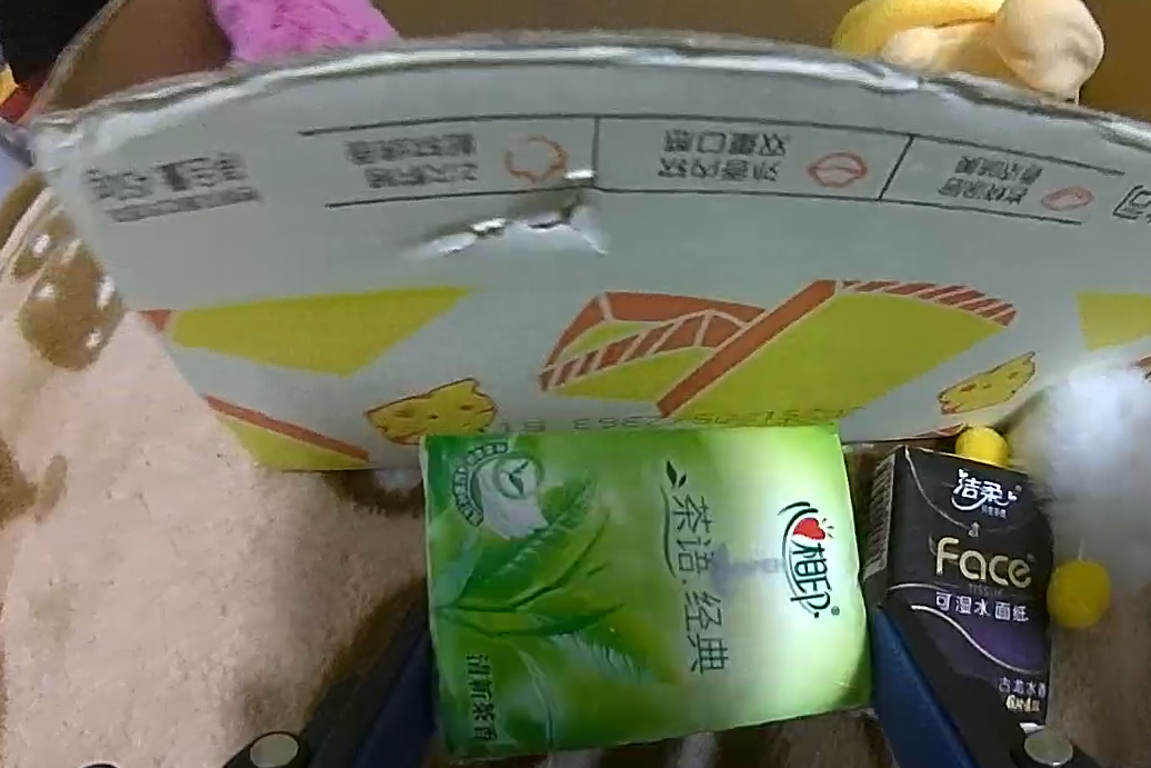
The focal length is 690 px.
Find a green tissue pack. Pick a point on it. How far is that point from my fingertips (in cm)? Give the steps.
Where the fingertips would meet: pixel (659, 611), depth ≈ 13.1 cm
Green tissue pack: pixel (623, 587), depth ≈ 10.3 cm
Ahead = object depth - fingertip depth = 10.3 - 13.1 = -2.8 cm
Right of the fingertips ≈ -0.5 cm
Down from the fingertips ≈ -1.1 cm
Distance = √(ahead² + right² + down²) = √((-2.8)² + (-0.5)² + (-1.1)²) = 3.0 cm
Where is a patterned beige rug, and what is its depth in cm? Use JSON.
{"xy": [80, 581], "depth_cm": 13.7}
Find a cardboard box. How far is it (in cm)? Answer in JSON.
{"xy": [654, 226], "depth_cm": 9.2}
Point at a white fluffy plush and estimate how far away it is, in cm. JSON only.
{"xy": [1117, 451], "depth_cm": 14.0}
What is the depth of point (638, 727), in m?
0.10
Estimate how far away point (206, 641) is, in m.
0.14
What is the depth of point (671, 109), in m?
0.07
